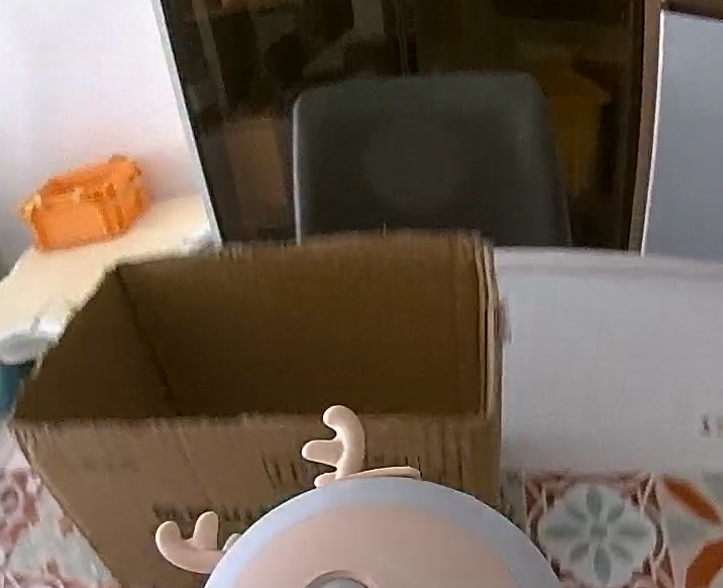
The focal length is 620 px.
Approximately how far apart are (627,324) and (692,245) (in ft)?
2.124

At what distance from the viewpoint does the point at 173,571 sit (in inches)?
12.29

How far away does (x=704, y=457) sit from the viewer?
370 millimetres

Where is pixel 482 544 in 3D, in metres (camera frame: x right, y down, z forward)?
(0.019, 0.038, 0.089)

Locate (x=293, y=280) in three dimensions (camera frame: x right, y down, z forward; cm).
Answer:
(-3.9, -0.8, 35.9)

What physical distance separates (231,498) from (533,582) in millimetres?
193

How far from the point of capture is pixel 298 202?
91.2 cm

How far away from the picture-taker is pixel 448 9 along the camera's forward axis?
1.077 m

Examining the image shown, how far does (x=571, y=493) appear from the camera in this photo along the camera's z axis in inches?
14.20

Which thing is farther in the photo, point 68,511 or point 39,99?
point 39,99

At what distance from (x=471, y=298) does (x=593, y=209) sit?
3.266ft

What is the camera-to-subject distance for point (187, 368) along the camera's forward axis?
401 mm

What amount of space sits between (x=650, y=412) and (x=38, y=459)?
1.292 feet

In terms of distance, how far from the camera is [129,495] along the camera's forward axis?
0.264m

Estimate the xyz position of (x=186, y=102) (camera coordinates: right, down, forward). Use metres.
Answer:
(-0.328, -0.383, 1.133)

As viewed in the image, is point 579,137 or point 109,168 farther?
point 109,168

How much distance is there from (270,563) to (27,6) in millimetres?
1751

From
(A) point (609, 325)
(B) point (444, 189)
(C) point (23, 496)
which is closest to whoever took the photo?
(C) point (23, 496)

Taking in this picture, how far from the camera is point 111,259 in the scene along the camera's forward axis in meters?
1.350

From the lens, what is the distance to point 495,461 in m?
0.231

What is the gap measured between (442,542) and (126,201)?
153.4 centimetres

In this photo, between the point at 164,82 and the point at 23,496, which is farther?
the point at 164,82

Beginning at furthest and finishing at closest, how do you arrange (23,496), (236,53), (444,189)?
(236,53)
(444,189)
(23,496)
